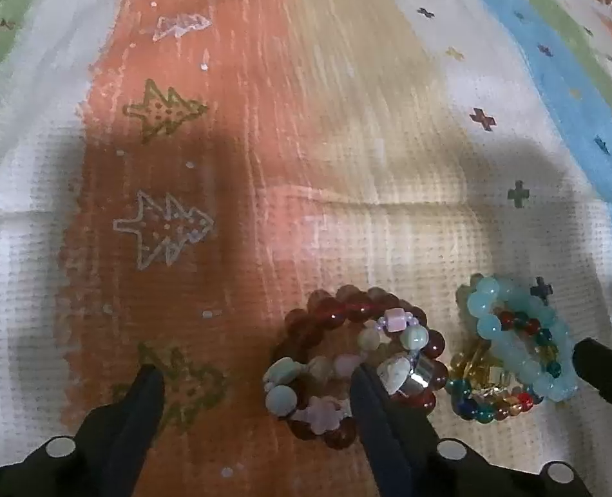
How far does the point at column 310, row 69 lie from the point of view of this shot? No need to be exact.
8 inches

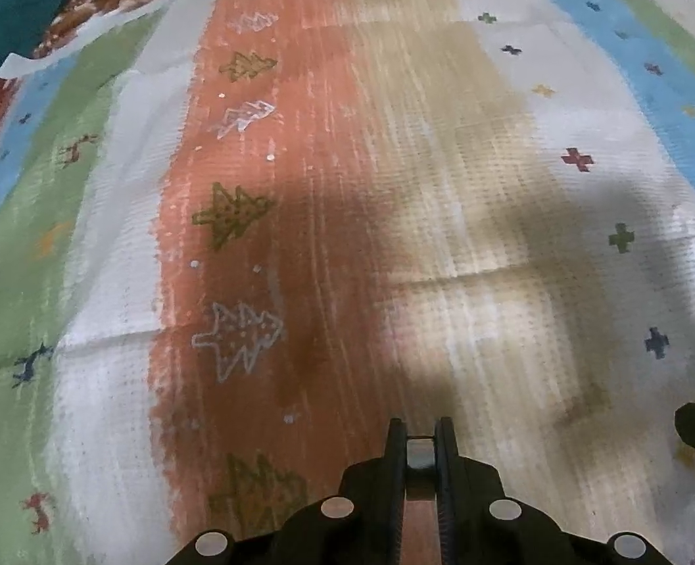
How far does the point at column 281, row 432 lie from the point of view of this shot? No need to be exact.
6 inches

